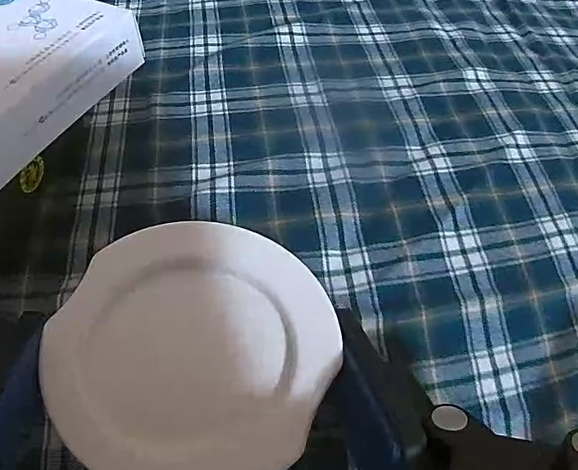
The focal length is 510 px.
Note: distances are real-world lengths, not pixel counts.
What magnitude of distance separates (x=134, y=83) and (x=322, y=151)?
3.19 inches

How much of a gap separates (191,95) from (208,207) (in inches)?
2.18

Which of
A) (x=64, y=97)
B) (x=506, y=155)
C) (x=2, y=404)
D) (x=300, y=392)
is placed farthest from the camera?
(x=506, y=155)

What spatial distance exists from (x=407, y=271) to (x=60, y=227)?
0.350 feet

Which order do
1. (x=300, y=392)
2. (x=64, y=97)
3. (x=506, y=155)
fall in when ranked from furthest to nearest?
(x=506, y=155) → (x=64, y=97) → (x=300, y=392)

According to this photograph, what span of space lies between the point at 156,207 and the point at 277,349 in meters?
0.07

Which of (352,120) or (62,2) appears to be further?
(352,120)

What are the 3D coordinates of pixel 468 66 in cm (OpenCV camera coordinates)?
(8.1, -7.0, 20.3)

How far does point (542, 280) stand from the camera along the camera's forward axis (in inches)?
5.67

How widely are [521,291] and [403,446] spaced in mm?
84

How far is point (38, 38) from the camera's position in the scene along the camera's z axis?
12.3cm

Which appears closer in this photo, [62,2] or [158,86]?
[62,2]

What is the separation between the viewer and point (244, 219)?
153mm

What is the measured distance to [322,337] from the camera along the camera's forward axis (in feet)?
0.35

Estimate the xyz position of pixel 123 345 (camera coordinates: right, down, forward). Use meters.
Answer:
(-0.035, 0.025, 0.104)

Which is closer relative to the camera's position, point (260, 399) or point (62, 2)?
point (260, 399)

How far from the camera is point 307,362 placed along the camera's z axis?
103mm

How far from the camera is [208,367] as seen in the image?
0.339 feet

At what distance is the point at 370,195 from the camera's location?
0.527 feet

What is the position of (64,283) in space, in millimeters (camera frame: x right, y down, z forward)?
(-64, 15, 136)

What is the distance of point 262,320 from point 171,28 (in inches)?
6.22

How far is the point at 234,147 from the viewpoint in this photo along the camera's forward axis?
0.17m

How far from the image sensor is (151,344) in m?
0.10
